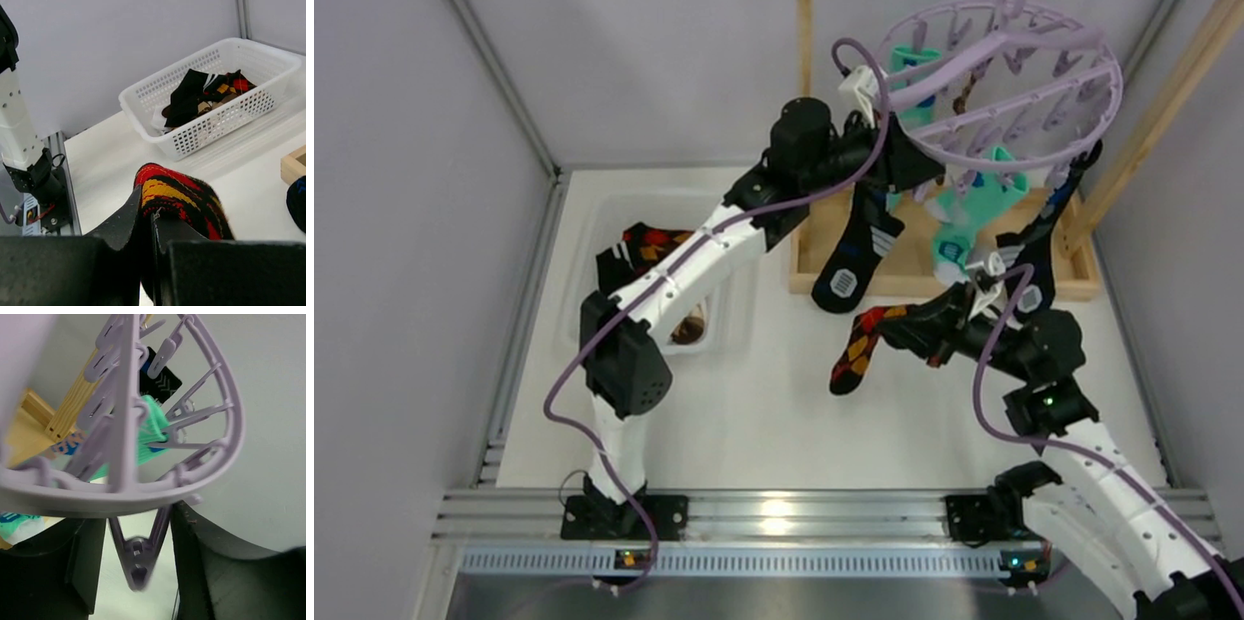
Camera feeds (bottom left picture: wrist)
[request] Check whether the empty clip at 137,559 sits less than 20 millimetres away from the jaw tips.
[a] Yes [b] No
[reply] [b] No
